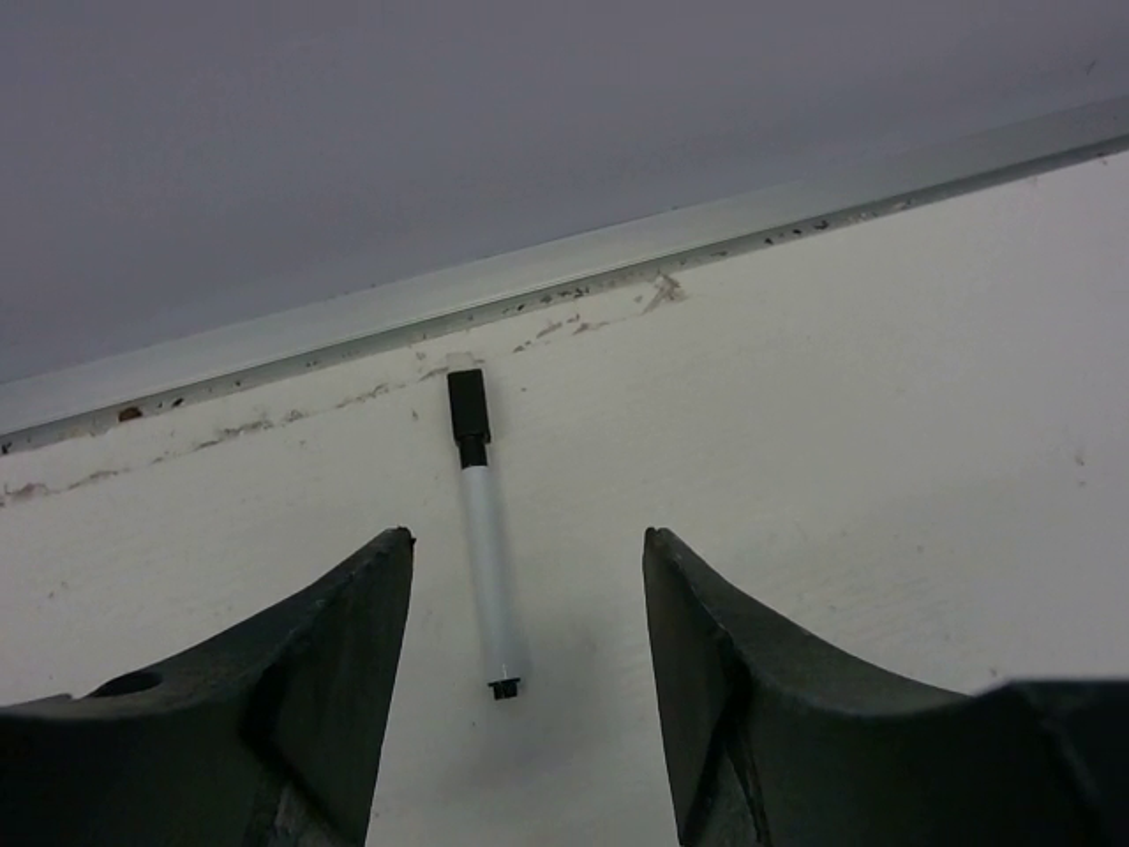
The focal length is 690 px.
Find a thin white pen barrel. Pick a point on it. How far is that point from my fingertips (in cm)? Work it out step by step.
Where the fingertips would meet: at (537, 542), depth ≈ 14.8 cm
Thin white pen barrel: at (503, 653), depth ≈ 20.4 cm
Ahead = object depth - fingertip depth = 20.4 - 14.8 = 5.6 cm
Right of the fingertips ≈ -1.3 cm
Down from the fingertips ≈ 4.2 cm
Distance = √(ahead² + right² + down²) = √(5.6² + (-1.3)² + 4.2²) = 7.1 cm
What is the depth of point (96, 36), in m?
0.158
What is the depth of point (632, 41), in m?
0.202
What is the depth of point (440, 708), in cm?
20.1
